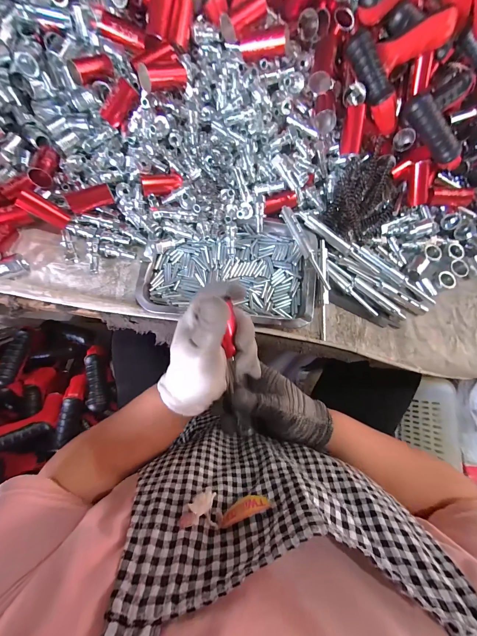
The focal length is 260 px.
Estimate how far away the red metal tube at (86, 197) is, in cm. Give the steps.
Opposite edges: (68, 205), (111, 193)
Actual span ~ 6.6 cm
Span in pixels = sqrt((111 - 68)**2 + (205 - 193)**2) = 45 px
Distance = focal length * actual span / span in pixels = 260 * 6.6 / 45 = 38.1 cm
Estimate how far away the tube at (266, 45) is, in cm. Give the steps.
Opposite edges: (239, 49), (288, 37)
Actual span ~ 6.9 cm
Span in pixels = sqrt((288 - 239)**2 + (49 - 37)**2) = 50 px
Distance = focal length * actual span / span in pixels = 260 * 6.9 / 50 = 35.9 cm
